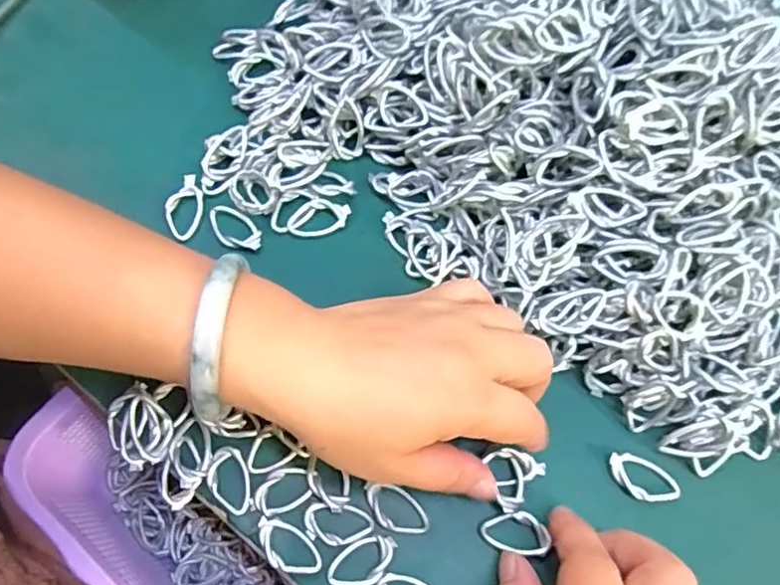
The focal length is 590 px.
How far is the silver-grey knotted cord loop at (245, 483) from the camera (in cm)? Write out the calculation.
Endpoints: (226, 446), (234, 515)
True size ≈ 3.2 cm
Size in pixels = sqrt((234 - 226)^2 + (515 - 446)^2) = 69 px
Depth = focal length * true size / size in pixels = 590 * 3.2 / 69 = 27.4 cm
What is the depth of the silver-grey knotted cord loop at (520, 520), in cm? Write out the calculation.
Endpoints: (479, 528), (552, 544)
True size ≈ 3.4 cm
Size in pixels = sqrt((552 - 479)^2 + (544 - 528)^2) = 75 px
Depth = focal length * true size / size in pixels = 590 * 3.4 / 75 = 26.7 cm
